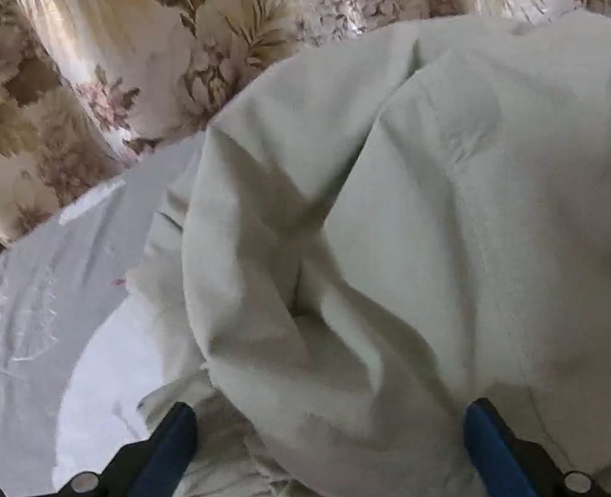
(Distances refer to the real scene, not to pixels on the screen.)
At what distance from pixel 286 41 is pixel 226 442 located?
400 millimetres

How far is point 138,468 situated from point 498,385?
0.338 ft

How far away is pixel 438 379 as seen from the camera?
0.107m

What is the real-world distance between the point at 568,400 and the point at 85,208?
347mm

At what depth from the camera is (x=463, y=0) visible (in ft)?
1.243

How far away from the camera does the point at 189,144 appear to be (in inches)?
11.69

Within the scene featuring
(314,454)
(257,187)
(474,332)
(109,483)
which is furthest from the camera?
(257,187)

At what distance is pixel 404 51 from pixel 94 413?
0.230m

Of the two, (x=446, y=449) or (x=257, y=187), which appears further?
(x=257, y=187)

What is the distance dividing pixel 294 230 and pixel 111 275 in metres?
0.148

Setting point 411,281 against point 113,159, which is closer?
point 411,281

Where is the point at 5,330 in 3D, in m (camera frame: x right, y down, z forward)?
(-0.240, 0.055, 0.233)

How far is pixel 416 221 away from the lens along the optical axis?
12.5 cm

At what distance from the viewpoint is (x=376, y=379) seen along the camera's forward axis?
0.099m

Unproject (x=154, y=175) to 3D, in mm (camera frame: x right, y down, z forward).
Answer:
(-118, -59, 282)

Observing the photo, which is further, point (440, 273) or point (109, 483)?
point (440, 273)

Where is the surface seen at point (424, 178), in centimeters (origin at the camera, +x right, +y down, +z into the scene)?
(4.2, -2.6, 13.0)

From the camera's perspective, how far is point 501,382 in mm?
101

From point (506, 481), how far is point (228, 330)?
81mm

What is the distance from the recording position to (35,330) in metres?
0.219

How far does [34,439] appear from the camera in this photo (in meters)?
0.167

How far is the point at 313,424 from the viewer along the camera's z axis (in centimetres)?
8.9

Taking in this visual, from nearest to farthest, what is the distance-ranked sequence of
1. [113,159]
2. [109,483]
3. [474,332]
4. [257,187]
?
[109,483], [474,332], [257,187], [113,159]
